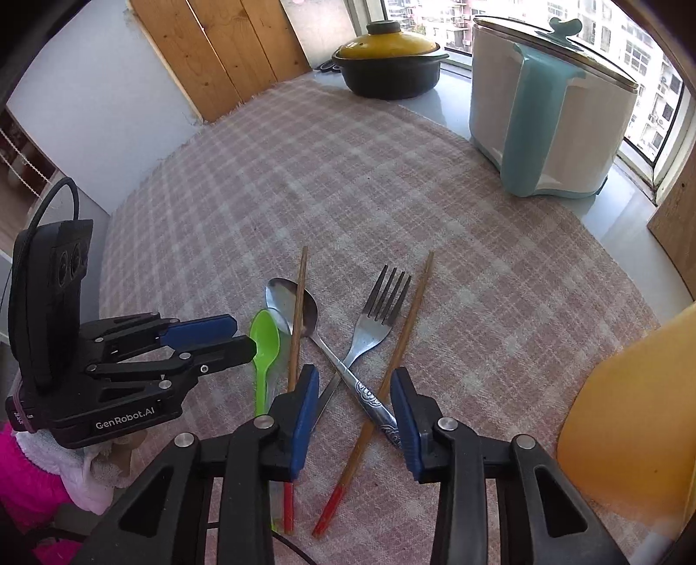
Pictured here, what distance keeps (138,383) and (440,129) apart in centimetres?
35.3

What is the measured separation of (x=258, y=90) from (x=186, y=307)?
508 mm

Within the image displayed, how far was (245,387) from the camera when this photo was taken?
18.5cm

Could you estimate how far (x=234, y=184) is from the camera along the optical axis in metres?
0.288

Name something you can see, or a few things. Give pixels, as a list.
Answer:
- window (630, 51)

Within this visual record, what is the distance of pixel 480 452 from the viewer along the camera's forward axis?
0.199 ft

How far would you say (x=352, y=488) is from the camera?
0.142 meters

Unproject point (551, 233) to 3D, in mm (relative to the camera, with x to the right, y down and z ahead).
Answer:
(173, -59, 177)

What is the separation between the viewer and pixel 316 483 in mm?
148

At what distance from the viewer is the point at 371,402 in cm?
15.9

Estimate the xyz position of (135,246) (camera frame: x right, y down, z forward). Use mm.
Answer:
(-330, -85, 306)

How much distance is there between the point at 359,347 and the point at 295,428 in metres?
0.104

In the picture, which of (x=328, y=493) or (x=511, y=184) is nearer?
(x=328, y=493)

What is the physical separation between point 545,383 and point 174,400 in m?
0.217

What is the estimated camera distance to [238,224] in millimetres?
256

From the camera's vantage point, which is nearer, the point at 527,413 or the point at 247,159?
the point at 527,413

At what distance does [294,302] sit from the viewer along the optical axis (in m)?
0.193
